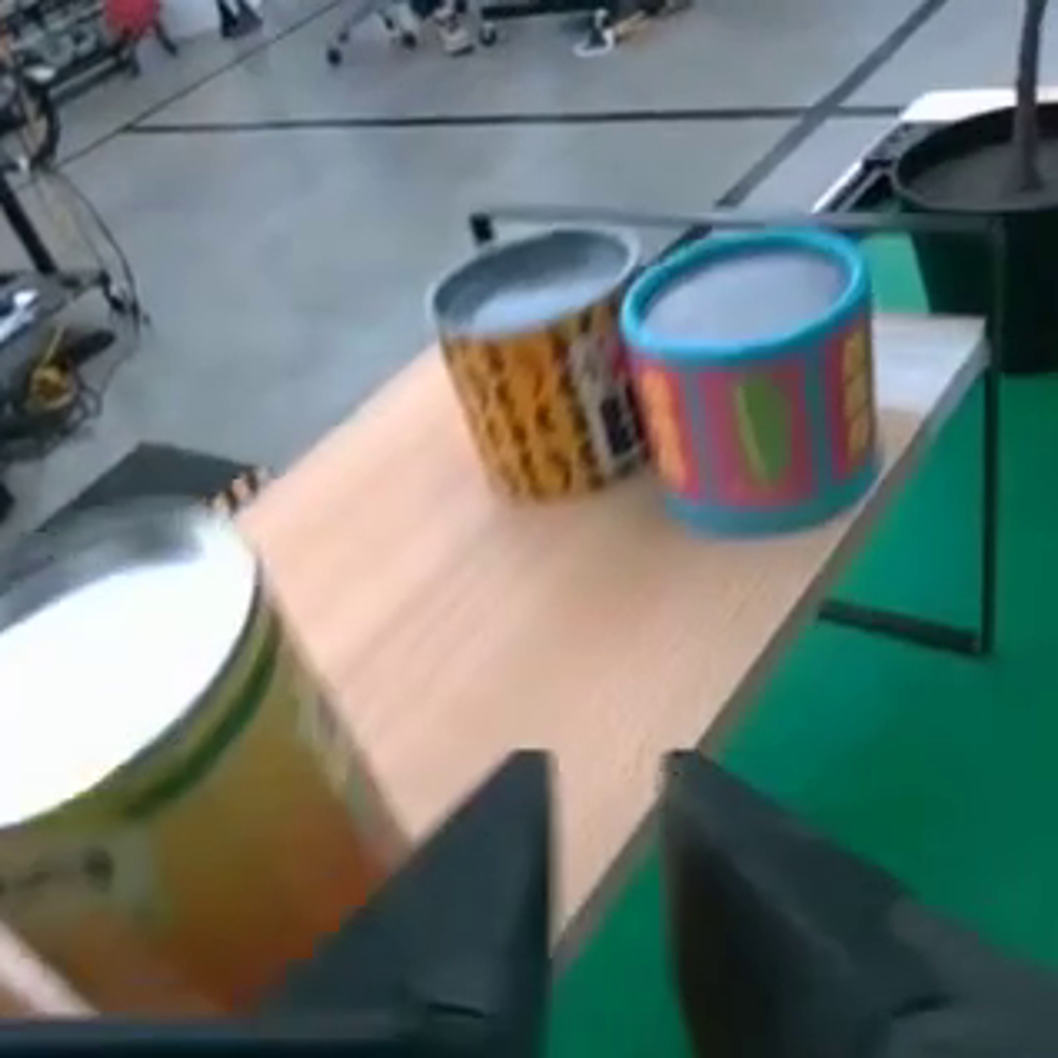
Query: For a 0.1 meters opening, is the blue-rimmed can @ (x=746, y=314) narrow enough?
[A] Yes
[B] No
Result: [A] Yes
